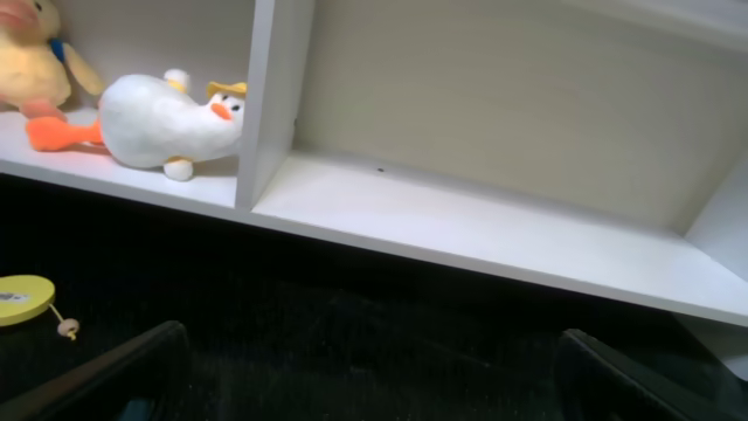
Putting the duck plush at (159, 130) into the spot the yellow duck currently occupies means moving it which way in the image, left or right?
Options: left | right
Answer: left
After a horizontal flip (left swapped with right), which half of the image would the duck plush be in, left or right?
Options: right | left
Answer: right
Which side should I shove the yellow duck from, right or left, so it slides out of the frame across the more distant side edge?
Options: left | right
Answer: left
